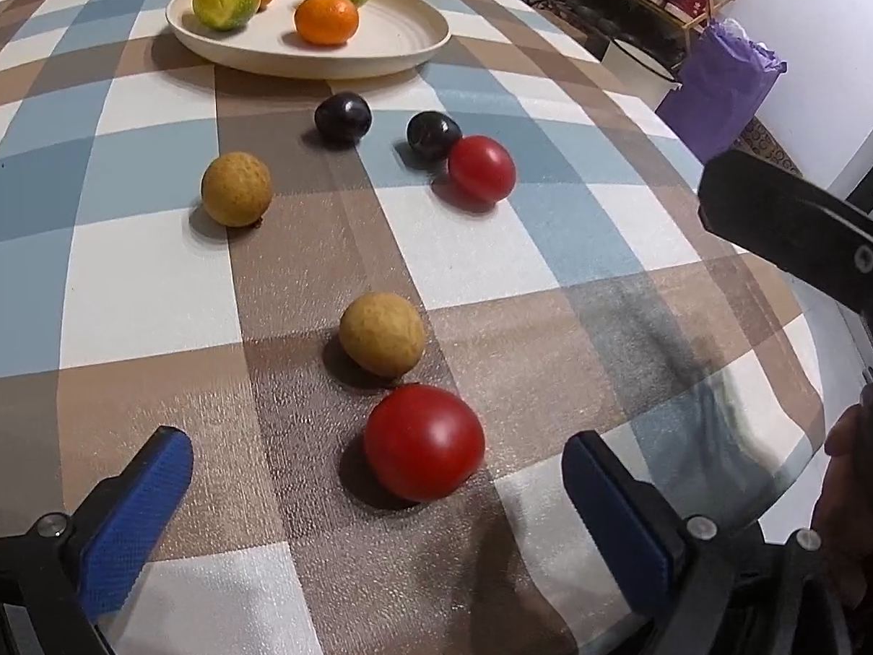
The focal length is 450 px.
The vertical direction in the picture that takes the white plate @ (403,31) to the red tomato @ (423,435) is down.
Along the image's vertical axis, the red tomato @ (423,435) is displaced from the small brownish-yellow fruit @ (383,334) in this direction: down.
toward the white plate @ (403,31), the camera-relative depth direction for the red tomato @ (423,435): farther
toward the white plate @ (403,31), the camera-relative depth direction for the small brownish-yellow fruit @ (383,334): farther
